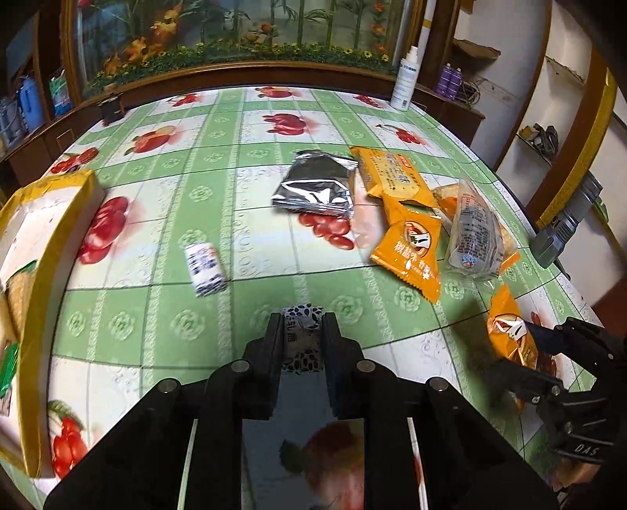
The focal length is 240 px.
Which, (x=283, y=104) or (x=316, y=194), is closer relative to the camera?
(x=316, y=194)

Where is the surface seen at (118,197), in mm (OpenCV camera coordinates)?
(-197, -64, 199)

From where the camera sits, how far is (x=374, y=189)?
211 mm

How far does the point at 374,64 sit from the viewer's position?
0.953 metres

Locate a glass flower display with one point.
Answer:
[243, 35]

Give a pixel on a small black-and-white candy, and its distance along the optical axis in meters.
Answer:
[301,339], 0.122 meters

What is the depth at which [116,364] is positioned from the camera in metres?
0.109

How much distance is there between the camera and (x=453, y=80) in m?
0.884

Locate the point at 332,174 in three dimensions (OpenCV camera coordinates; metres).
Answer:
(0.027, -0.072, 0.202)

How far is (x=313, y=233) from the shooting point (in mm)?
190

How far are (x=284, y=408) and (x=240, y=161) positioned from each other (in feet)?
0.776

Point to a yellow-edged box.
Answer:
(35,251)

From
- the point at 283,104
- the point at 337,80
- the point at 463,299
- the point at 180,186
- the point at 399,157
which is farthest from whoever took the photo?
the point at 337,80

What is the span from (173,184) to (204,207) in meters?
0.060

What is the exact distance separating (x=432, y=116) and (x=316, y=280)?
1.440 metres

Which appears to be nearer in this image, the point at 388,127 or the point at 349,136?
the point at 349,136

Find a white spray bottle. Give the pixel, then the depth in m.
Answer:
(403, 79), 0.404 m

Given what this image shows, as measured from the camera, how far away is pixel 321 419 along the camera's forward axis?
0.362ft

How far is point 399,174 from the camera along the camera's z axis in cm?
23.1

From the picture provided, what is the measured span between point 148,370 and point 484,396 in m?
0.229

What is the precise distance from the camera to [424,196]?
0.707ft
